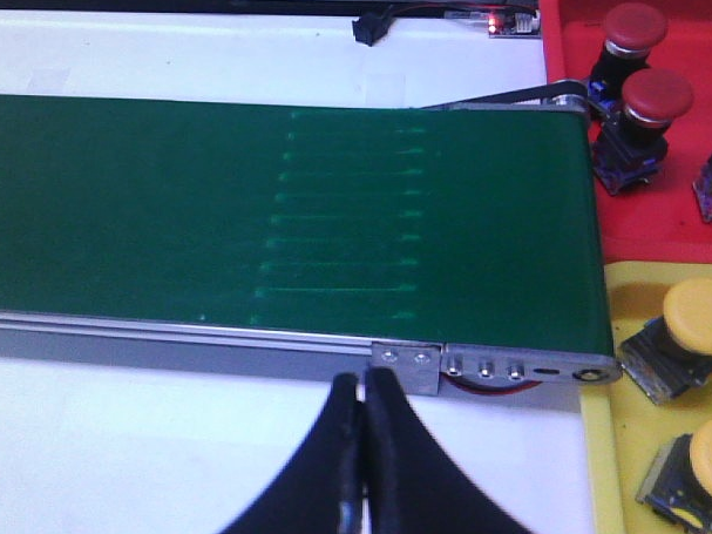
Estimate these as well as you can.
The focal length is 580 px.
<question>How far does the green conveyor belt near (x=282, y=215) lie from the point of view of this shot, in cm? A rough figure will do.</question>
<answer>31cm</answer>
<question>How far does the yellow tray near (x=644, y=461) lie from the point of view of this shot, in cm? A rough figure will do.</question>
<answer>30cm</answer>
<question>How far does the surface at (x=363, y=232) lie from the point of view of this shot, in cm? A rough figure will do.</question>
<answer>30cm</answer>
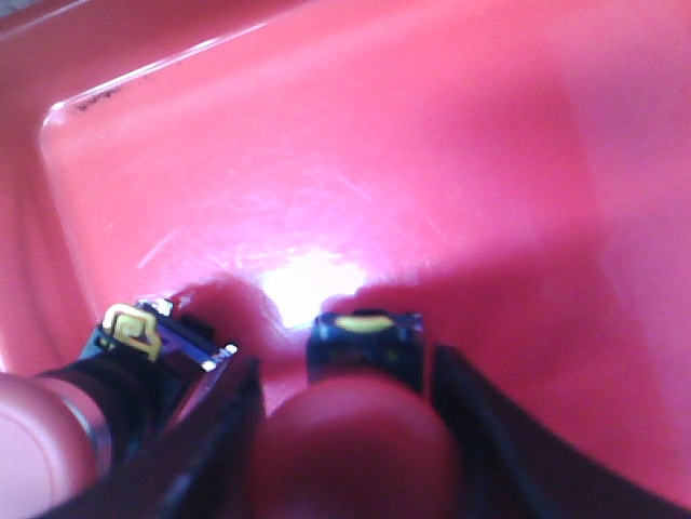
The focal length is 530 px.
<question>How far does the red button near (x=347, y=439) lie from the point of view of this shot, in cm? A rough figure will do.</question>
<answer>8cm</answer>
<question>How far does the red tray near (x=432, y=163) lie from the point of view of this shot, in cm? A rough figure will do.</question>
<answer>16cm</answer>
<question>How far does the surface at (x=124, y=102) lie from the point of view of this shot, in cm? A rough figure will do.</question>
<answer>18cm</answer>
